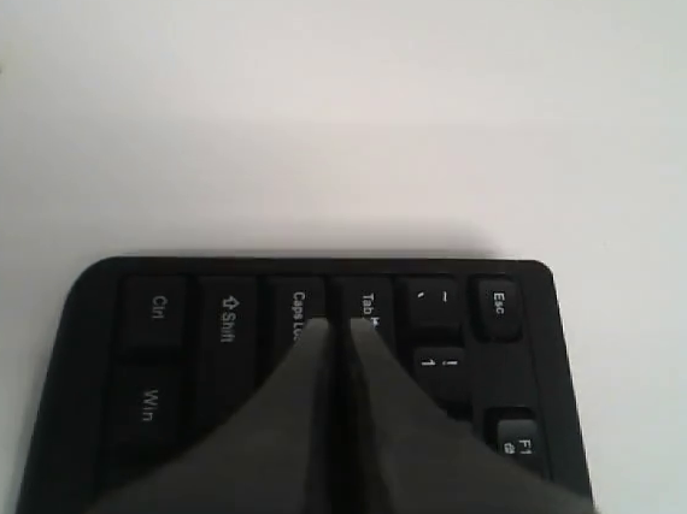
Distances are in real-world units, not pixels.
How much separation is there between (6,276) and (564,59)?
0.214 meters

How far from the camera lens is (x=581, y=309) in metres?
0.200

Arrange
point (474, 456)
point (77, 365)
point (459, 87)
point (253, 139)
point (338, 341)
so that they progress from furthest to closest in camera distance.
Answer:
point (459, 87) → point (253, 139) → point (77, 365) → point (338, 341) → point (474, 456)

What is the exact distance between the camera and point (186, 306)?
16.2 cm

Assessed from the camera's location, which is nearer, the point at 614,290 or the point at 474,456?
the point at 474,456

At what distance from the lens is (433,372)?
0.163 m

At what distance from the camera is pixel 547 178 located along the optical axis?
0.215 m

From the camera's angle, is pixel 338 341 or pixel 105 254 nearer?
pixel 338 341

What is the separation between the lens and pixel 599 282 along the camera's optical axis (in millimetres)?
204

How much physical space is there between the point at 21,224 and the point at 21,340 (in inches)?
1.41

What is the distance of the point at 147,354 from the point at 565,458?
113 millimetres

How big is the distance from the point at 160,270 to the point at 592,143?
162mm

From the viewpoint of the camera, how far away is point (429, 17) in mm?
233

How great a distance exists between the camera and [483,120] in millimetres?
220

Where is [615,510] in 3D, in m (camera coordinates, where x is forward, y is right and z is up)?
(0.179, 0.079, -0.073)

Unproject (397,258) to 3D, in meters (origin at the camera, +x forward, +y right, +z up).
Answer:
(0.178, 0.016, 0.000)

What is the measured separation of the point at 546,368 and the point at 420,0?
15.1cm

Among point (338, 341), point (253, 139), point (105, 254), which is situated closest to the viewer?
point (338, 341)

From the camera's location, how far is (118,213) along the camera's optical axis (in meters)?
0.186

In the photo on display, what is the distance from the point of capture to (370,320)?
0.166 meters

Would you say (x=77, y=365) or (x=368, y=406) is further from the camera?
(x=77, y=365)

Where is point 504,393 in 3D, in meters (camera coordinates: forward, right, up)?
(0.166, 0.044, -0.037)

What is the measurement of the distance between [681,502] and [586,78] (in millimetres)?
152
